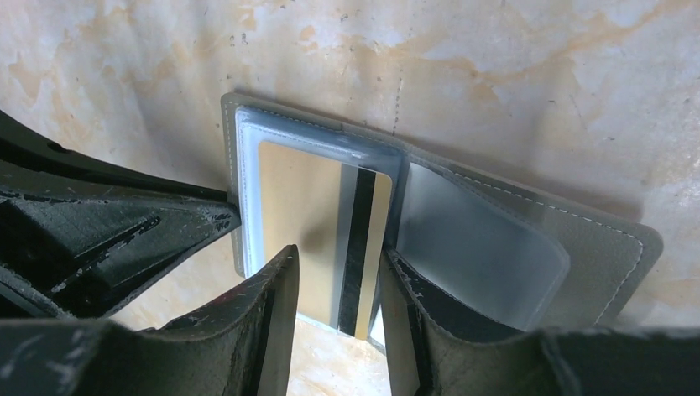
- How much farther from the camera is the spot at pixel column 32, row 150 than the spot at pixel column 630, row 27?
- approximately 6.0 cm
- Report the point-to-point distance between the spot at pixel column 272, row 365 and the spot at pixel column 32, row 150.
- approximately 14.0 cm
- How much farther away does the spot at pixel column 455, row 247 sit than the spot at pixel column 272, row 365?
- approximately 4.3 cm
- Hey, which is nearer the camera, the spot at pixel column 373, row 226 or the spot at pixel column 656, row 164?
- the spot at pixel column 656, row 164
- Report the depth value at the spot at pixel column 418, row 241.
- approximately 13.7 cm
